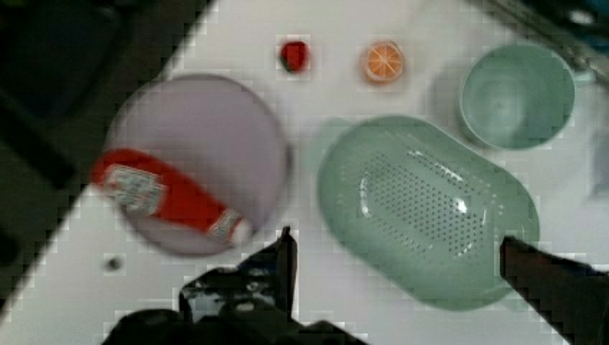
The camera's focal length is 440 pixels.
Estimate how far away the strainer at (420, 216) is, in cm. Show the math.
Real size ≈ 18.4 cm
Opposite edges: (384, 275), (464, 146)
Size in pixels = √((464 − 384)² + (275 − 146)²) = 152 px
Distance from the camera = focal length × real size / size in pixels = 440 × 18.4 / 152 = 53.3 cm
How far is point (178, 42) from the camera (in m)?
1.379
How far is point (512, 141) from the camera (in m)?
0.548
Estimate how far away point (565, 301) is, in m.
0.132
